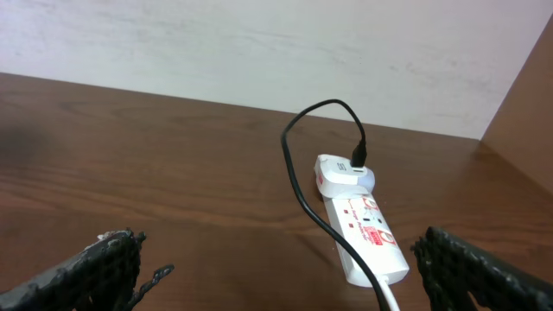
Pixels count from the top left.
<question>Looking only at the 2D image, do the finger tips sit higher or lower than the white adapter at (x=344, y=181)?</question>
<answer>Lower</answer>
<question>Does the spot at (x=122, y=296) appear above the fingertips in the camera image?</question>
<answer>No</answer>
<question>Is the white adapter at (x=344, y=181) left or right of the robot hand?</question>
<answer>Right</answer>
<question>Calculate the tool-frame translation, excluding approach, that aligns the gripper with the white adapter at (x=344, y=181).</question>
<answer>Right by 84 mm / down by 102 mm</answer>
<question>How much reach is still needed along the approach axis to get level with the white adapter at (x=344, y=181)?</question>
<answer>About 226 mm</answer>
